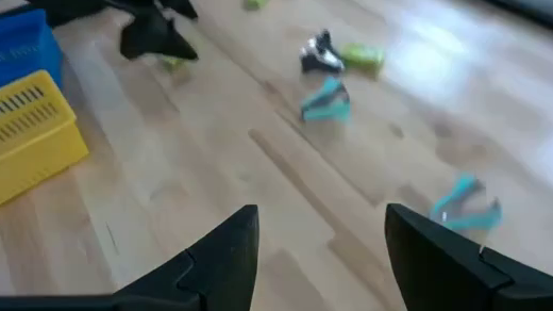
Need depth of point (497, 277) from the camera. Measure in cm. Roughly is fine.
6 cm
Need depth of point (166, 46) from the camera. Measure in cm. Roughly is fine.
42 cm
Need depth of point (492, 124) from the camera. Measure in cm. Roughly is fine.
36 cm
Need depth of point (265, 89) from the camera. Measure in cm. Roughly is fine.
43 cm
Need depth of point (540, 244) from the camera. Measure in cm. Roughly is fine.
27 cm
